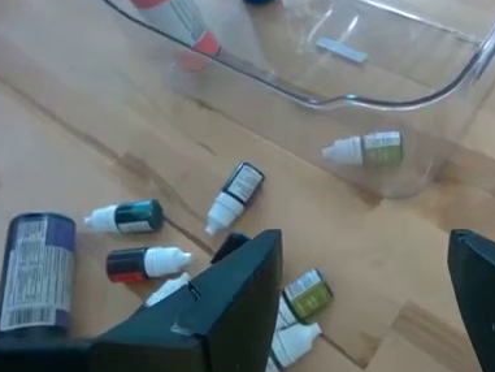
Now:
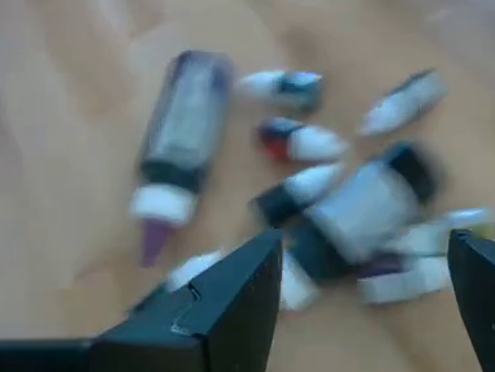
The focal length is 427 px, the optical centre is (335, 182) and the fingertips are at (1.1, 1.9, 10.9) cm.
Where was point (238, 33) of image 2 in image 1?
[71, 178]
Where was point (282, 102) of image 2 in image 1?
[124, 231]
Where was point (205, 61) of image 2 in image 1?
[36, 221]
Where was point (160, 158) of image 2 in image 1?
[14, 327]
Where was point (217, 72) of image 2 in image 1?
[53, 224]
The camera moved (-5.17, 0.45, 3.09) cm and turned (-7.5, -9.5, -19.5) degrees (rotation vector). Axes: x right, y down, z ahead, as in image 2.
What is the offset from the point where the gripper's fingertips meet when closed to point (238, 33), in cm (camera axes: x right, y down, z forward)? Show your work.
Same point in image 1: (71, 178)
Lens distortion: small
With the camera's turn undone = (71, 178) rotated by (7.5, 9.5, 19.5) degrees = (179, 54)
Shift in x = 179 - 238 = -59 px
Pixels from centre = 179 - 335 = -156 px
Depth = (focal length * move right - pixels from centre * move ahead) / shift = (427 * (-5.17) - (-156) * 3.09) / (-59) = (-2207.59 - (-482.04)) / (-59) = -1725.55 / (-59) = 29.2 cm
Right of the camera = (x - centre x) * depth / focal length = (238 - 335) * 29.2 / 427 = -6.6 cm
Down from the camera = (y - centre y) * depth / focal length = (33 - 182) * 29.2 / 427 = -10.2 cm
Offset = (right, down, depth) - fingertips = (-6.6, -10.2, 29.2) - (1.1, 1.9, 10.9) = (-7.7, -12.1, 18.3) cm
Between the fingers? no
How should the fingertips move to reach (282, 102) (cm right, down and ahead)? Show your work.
Same point in image 1: (124, 231)
Lens distortion: small
With the camera's turn undone = (124, 231) rotated by (7.5, 9.5, 19.5) degrees = (210, 117)
Shift in x = 210 - 282 = -72 px
Pixels from centre = 210 - 335 = -125 px
Depth = (focal length * move right - pixels from centre * move ahead) / shift = (427 * (-5.17) - (-125) * 3.09) / (-72) = (-2207.59 - (-386.25)) / (-72) = -1821.34 / (-72) = 25.3 cm
Right of the camera = (x - centre x) * depth / focal length = (282 - 335) * 25.3 / 427 = -3.1 cm
Down from the camera = (y - centre y) * depth / focal length = (102 - 182) * 25.3 / 427 = -4.7 cm
Offset = (right, down, depth) - fingertips = (-3.1, -4.7, 25.3) - (1.1, 1.9, 10.9) = (-4.2, -6.6, 14.4) cm
Between the fingers? no
